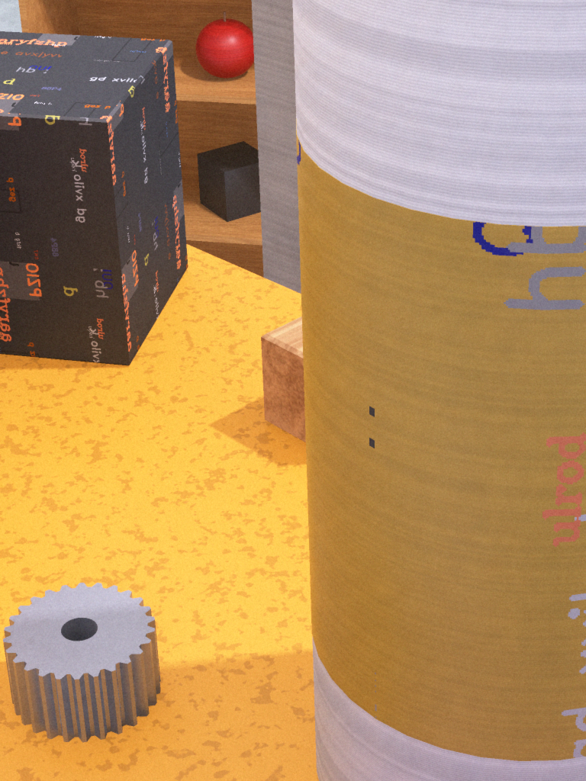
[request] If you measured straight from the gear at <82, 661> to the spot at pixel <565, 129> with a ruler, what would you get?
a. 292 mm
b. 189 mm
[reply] b.
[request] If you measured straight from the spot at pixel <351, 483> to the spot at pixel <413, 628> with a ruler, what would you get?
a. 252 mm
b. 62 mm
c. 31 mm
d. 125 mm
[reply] c.
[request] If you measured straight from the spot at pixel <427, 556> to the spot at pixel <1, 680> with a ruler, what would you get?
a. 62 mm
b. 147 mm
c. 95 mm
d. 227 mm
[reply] b.
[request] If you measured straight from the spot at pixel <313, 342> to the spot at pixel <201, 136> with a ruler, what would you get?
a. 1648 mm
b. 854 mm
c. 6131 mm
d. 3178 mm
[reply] a.
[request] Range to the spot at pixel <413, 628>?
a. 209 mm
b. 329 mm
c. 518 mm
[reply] b.
